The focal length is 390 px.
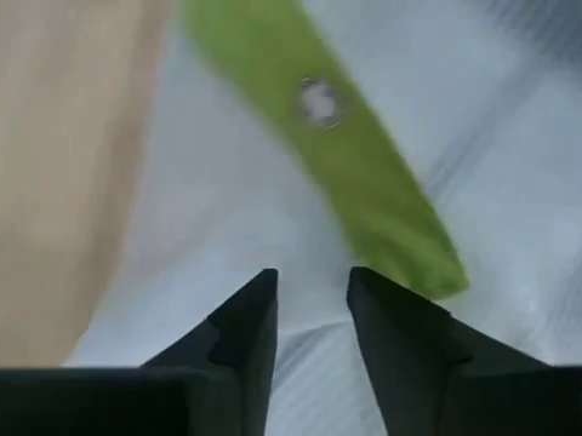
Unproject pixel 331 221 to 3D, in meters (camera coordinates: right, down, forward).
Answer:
(0.020, 0.002, 0.192)

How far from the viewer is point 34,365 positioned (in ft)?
0.508

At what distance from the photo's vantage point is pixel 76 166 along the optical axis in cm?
18.4

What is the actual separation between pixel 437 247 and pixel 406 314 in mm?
128

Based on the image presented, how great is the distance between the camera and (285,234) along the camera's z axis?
0.188 m

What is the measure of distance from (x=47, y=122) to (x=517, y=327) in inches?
9.85

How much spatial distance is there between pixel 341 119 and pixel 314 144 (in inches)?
0.75

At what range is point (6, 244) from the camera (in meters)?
0.168

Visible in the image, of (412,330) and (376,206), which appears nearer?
(412,330)

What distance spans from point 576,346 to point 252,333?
194mm

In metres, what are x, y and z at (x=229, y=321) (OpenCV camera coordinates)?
(-0.011, 0.019, 0.071)

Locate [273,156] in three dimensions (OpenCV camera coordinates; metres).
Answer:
(-0.009, -0.031, 0.196)

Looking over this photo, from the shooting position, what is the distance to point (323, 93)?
0.201m

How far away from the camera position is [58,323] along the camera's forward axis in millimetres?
161

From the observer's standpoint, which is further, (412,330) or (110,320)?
(110,320)

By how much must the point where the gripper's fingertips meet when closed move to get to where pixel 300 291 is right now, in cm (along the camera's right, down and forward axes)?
(-0.4, 1.5, 7.0)

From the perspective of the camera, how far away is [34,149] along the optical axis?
0.603 ft

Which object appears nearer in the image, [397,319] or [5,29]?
[397,319]

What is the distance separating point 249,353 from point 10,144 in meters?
0.185

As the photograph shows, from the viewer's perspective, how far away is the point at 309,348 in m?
0.171

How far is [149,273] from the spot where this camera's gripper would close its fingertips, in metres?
0.098

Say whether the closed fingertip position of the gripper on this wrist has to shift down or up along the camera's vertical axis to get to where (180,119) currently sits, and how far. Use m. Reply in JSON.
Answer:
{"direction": "up", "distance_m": 0.068}

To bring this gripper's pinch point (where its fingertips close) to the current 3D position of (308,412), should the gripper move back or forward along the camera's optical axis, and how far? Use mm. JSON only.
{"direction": "forward", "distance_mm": 55}

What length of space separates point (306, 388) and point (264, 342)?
106 millimetres

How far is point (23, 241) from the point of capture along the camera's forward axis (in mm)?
170
